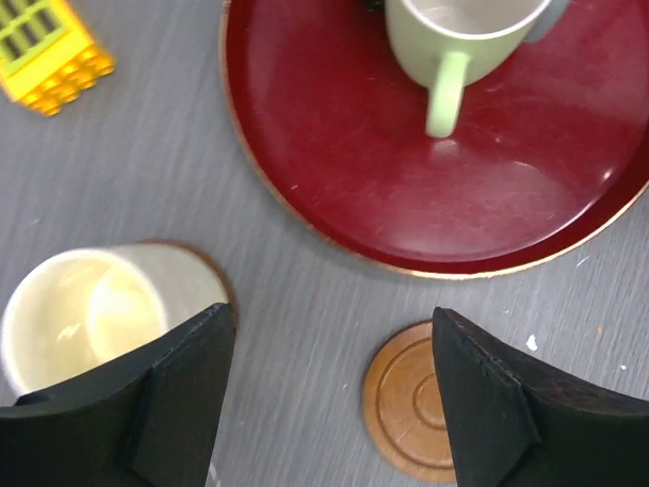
| fingertip-to-pale green cup located at (x=453, y=36) lateral offset (cm; positive means right) | 5.6 |
| the red tray located at (x=469, y=205) left-right relation to gripper | right |
| fingertips to the red tray located at (x=469, y=205) along approach axis (cm) | 14.8 |
